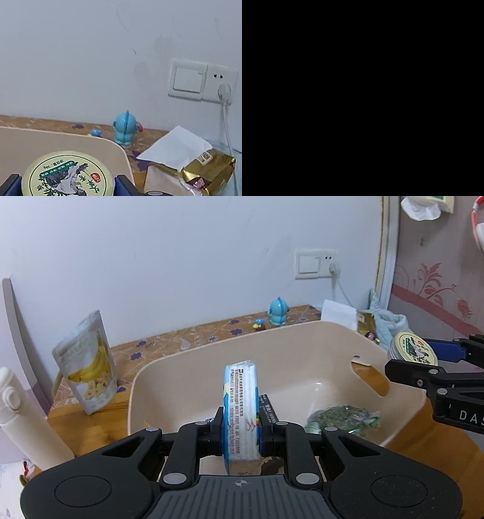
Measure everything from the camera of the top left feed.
Question: If I'm looking through this camera, how far away is the gold packet at x=208, y=170? A rough figure will do.
Answer: 40 centimetres

Question: Out of the spot at x=240, y=33 and the round tin at x=68, y=187, which one is the farther away?
Answer: The spot at x=240, y=33

Question: Is it the spot at x=12, y=65 or the white box at x=175, y=150 that's farther from the camera?
Answer: The spot at x=12, y=65

